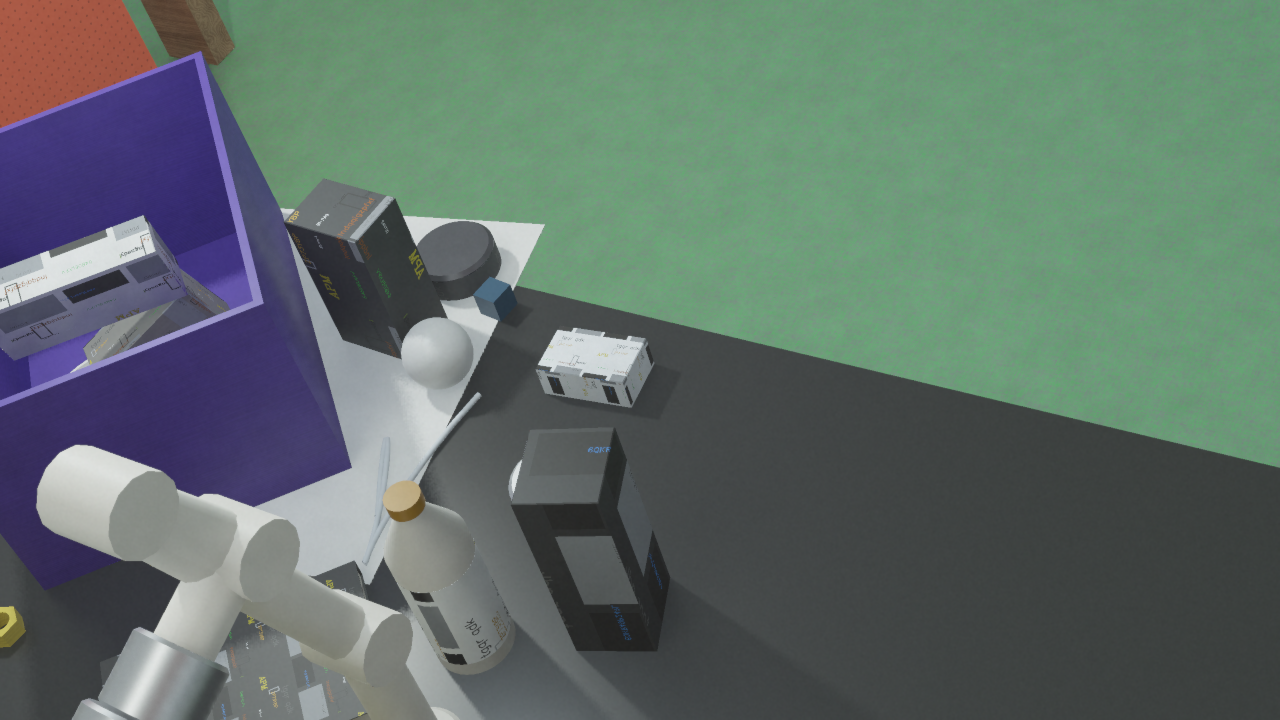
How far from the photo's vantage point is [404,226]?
5.686 ft

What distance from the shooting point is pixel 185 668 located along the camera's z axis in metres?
1.146

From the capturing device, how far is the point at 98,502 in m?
1.071

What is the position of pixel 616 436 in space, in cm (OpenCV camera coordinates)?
(-1.8, 5.8, 141.5)

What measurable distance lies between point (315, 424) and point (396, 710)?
36.8cm

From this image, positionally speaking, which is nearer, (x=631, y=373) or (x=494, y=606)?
(x=494, y=606)

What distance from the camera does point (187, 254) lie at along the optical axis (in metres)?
1.984

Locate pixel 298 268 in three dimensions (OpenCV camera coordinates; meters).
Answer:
(-0.353, -0.095, 1.931)

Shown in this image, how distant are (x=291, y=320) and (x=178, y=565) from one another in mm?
585

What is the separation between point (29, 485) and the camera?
63.64 inches

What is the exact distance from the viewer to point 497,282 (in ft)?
5.922

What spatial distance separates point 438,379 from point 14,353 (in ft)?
1.256

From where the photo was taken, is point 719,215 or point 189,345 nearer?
point 189,345

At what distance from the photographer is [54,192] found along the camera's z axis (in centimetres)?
189.1

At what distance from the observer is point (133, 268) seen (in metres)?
1.639

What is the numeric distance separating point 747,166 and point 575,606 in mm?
1799

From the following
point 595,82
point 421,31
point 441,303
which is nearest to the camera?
point 441,303
